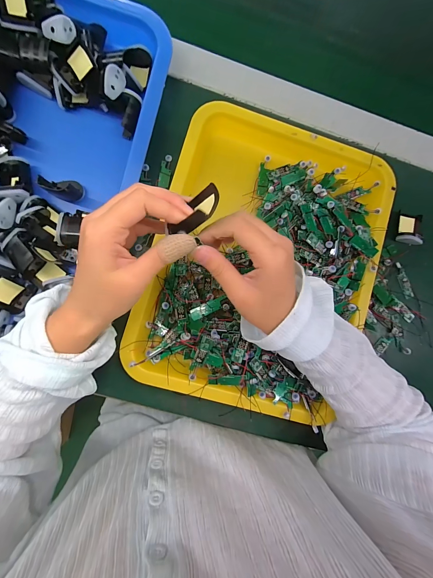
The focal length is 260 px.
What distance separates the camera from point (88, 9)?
0.914 ft

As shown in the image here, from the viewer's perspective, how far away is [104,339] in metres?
0.243

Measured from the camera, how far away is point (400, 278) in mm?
351

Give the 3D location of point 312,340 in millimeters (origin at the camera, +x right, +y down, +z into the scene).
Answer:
(81, 42, 225)

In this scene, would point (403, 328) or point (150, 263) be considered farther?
point (403, 328)

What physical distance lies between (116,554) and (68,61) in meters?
0.454

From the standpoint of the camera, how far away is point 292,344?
22.2cm

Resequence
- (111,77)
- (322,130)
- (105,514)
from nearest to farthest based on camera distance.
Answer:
1. (105,514)
2. (111,77)
3. (322,130)

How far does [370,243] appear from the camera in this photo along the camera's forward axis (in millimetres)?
306

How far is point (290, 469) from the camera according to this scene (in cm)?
26.0

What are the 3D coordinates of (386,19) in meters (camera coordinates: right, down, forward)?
(0.846, -1.341, 1.208)

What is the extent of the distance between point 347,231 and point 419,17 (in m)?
1.646

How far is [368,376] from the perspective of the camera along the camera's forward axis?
0.823 ft

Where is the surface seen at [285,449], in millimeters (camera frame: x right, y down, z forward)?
(76, 174, 298)

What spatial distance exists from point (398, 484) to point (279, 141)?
0.354 metres

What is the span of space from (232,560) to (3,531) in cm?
19.3

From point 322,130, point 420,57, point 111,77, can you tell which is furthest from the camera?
point 420,57

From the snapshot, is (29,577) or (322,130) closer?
(29,577)

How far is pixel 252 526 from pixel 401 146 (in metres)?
0.471

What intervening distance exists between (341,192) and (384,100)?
5.793 feet

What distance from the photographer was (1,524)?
0.751ft

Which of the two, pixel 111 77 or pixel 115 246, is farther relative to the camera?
pixel 111 77

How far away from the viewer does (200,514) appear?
21.1 centimetres
